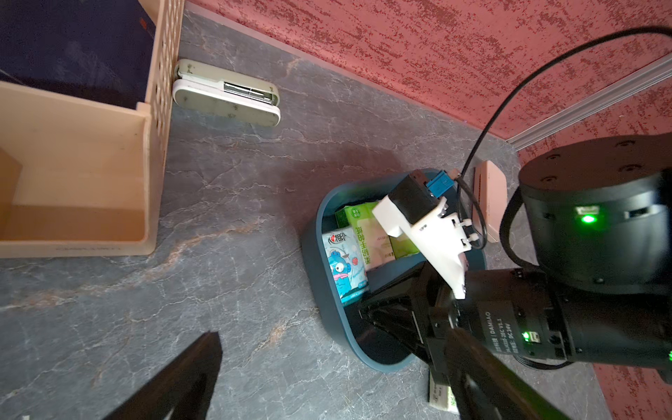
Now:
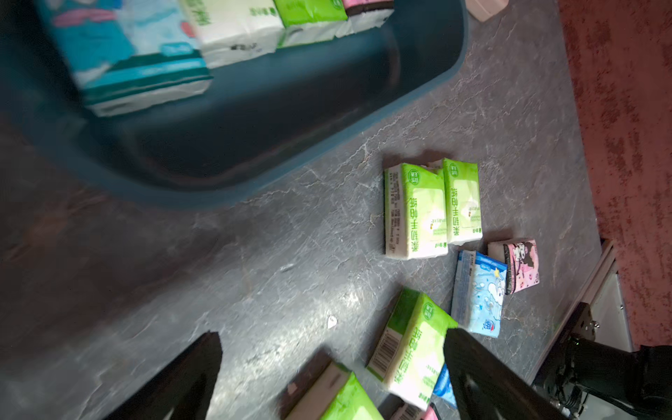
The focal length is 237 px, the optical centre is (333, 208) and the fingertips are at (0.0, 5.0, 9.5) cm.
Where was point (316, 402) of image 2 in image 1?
out of view
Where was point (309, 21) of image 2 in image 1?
[405, 255]
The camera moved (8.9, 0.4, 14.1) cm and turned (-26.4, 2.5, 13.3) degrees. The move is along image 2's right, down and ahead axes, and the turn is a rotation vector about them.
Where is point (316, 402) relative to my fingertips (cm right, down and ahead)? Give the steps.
Same point in image 1: out of view, so can't triangulate
Estimated depth ≈ 15.5 cm
Right of the camera ≈ -1.1 cm
Down from the camera ≈ 11.9 cm
From the fingertips = (right, down, depth) − fingertips = (-1.1, 11.9, 15.5) − (0.0, 5.0, 9.5) = (-1.1, 6.9, 6.0) cm
If I closed now, would that point be between the fingertips? no
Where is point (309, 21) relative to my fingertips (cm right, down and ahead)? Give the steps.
Same point in image 1: (405, 255)
Lens distortion: small, but non-square pixels can throw off triangulation
Estimated depth ≈ 15.0 cm
Right of the camera ≈ -1.5 cm
Down from the camera ≈ -11.1 cm
From the fingertips = (right, down, depth) − fingertips = (-1.5, -11.1, 15.0) − (0.0, 5.0, 9.5) = (-1.5, -16.1, 5.5) cm
If I closed now, would that point be between the fingertips? no
